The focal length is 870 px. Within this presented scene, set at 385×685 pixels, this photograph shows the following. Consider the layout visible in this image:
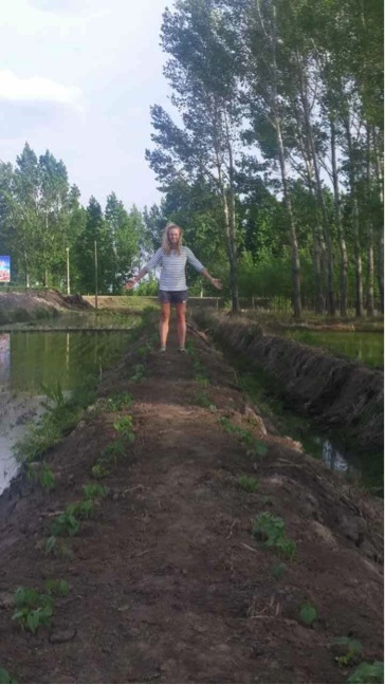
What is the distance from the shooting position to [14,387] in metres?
17.1

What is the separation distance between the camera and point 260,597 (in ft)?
12.1

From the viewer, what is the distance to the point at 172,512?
4.96m

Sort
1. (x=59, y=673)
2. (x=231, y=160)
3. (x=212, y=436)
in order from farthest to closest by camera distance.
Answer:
(x=231, y=160) > (x=212, y=436) > (x=59, y=673)

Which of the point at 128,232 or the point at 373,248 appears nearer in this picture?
the point at 373,248

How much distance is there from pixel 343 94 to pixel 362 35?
2987 mm

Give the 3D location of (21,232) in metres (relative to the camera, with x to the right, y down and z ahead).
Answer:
(-7.07, -4.58, 36.19)

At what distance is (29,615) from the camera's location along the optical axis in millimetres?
3404

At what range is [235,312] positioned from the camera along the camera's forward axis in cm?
2984

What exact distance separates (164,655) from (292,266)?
21.4 m

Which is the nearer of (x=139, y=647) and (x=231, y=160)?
(x=139, y=647)

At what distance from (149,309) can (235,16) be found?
35.8ft

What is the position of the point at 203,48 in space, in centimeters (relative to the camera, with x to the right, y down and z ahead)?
(35, -924, 2741)

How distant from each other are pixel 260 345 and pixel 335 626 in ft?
53.1

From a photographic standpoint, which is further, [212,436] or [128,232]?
[128,232]

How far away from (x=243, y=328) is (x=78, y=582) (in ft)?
63.9

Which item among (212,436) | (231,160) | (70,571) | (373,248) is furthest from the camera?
(231,160)

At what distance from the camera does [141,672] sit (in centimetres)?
300

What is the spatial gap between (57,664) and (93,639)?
0.21 metres

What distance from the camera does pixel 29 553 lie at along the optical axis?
15.4 ft

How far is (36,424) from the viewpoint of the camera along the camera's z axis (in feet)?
36.3

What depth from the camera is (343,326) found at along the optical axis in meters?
6.48

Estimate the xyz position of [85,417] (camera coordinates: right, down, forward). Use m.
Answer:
(-1.14, 0.80, 9.32)
